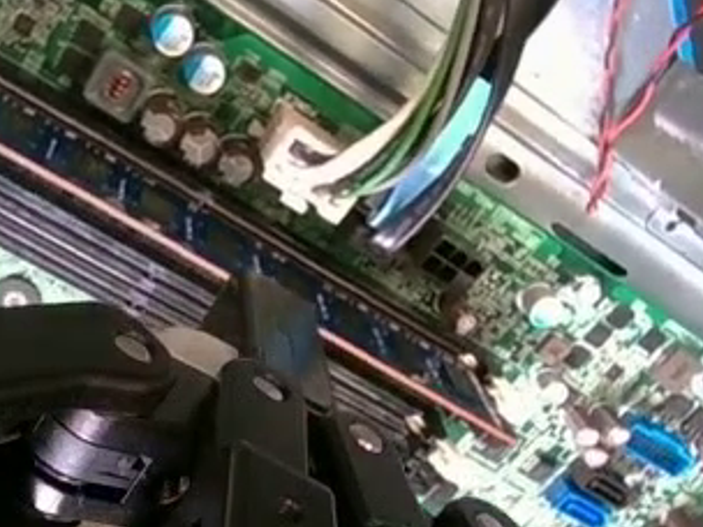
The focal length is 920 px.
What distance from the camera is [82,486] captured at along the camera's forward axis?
103 mm

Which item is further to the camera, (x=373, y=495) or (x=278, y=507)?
(x=373, y=495)

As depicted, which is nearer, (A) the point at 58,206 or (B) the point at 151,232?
(B) the point at 151,232

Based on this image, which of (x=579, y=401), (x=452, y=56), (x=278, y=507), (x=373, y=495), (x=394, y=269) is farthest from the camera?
(x=579, y=401)

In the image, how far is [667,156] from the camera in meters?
0.208

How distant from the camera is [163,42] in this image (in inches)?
7.12

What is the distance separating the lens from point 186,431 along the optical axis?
109 mm

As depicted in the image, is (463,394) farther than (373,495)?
Yes

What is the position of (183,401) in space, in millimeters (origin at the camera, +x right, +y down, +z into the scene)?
(-21, 17, 113)

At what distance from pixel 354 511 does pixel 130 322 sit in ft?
0.123

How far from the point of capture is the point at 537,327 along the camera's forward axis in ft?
0.767

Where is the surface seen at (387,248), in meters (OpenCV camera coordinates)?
(0.007, -0.003, 0.189)

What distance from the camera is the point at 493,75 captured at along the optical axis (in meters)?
0.170

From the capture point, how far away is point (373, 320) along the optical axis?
0.674 ft

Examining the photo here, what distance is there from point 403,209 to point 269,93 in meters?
0.039

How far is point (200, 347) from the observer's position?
129 mm

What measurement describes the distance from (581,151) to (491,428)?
0.073 meters

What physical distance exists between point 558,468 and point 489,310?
0.183 feet

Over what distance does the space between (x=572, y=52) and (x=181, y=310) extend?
0.349 ft

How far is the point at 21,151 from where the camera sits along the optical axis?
0.158m

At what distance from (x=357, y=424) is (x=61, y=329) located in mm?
46

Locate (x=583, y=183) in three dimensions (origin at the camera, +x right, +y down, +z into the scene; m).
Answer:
(0.055, -0.019, 0.234)

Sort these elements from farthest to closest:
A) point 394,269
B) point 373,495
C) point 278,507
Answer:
point 394,269 → point 373,495 → point 278,507
